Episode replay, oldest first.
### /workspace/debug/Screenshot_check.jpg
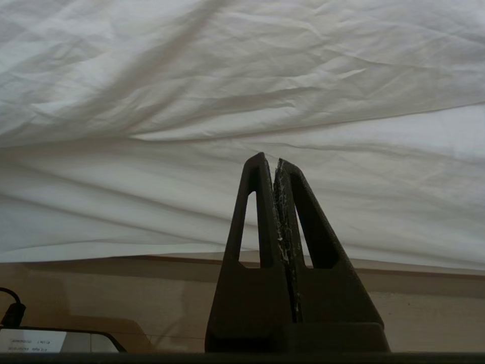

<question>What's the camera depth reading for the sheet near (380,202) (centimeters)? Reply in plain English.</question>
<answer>38.4 centimeters, roughly.</answer>
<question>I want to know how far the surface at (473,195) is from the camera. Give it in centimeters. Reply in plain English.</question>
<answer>That's 36.5 centimeters.</answer>
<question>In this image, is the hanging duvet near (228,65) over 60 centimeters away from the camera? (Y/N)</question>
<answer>N</answer>
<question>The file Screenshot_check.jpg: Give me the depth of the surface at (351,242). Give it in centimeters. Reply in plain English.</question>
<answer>It's roughly 42.8 centimeters from the lens.</answer>
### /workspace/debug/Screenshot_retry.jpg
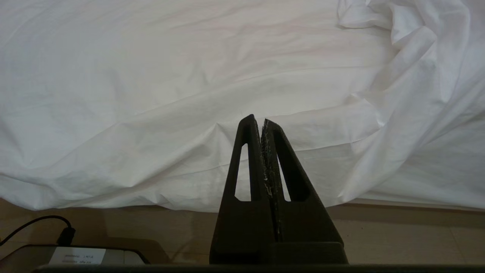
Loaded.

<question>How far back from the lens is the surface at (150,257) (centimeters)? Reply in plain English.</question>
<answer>About 73.4 centimeters.</answer>
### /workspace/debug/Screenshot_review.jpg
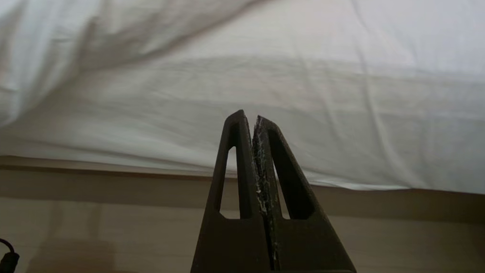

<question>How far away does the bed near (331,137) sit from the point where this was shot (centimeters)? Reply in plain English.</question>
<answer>43.7 centimeters from the camera.</answer>
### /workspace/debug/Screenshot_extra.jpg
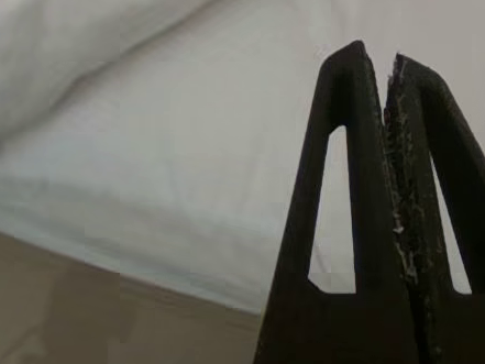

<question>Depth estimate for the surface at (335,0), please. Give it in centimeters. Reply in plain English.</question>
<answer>35.7 centimeters from the camera.</answer>
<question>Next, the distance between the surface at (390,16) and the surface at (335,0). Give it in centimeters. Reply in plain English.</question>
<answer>Somewhere around 3.2 centimeters.</answer>
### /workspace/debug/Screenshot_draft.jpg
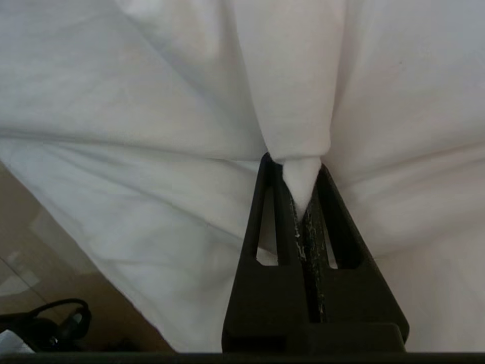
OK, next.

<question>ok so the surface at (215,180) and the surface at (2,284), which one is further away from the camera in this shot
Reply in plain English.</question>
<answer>The farther one is the surface at (2,284).</answer>
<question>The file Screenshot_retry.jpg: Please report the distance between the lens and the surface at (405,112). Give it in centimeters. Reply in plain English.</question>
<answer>It's roughly 24.3 centimeters from the lens.</answer>
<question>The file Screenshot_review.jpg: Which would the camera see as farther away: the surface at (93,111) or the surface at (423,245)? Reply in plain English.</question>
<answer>The surface at (423,245) is deeper.</answer>
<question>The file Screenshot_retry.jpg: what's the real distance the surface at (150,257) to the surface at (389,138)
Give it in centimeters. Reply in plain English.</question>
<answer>Straight line: 74.1 centimeters.</answer>
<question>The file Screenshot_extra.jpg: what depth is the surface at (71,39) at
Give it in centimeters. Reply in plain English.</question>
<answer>36.5 centimeters, roughly.</answer>
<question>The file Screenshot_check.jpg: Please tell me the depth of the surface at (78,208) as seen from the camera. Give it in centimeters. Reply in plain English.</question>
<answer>Close to 43.9 centimeters.</answer>
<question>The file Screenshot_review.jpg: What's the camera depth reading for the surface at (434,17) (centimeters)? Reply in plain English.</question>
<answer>Depth: 40.7 centimeters.</answer>
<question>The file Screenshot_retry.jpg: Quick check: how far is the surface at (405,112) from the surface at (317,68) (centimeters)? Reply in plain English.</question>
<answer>Straight line: 10.8 centimeters.</answer>
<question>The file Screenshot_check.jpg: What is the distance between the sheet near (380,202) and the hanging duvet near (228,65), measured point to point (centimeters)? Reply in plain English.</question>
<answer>23.6 centimeters or so.</answer>
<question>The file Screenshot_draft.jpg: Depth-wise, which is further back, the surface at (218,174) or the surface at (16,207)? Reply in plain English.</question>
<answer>The surface at (16,207) is further.</answer>
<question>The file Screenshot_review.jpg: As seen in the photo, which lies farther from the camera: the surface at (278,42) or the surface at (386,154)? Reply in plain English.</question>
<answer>It's the surface at (386,154).</answer>
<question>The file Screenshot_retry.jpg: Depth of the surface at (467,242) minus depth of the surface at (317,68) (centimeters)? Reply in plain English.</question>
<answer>By about 47.6 centimeters.</answer>
